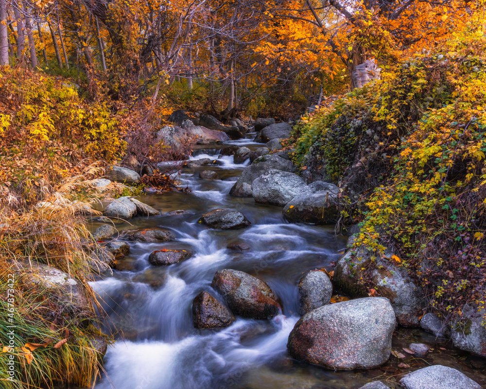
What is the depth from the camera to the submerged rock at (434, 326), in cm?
373.6
